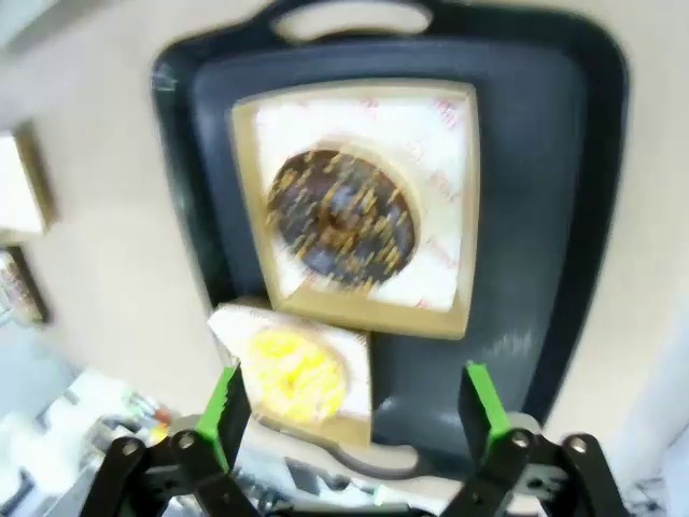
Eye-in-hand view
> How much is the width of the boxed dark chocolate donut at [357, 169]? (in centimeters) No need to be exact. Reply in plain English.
Width-wise, the boxed dark chocolate donut at [357, 169] comes in at 14 cm.
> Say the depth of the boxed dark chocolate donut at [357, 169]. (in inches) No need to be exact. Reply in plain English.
In camera coordinates, the boxed dark chocolate donut at [357, 169] has a depth of 8 in.
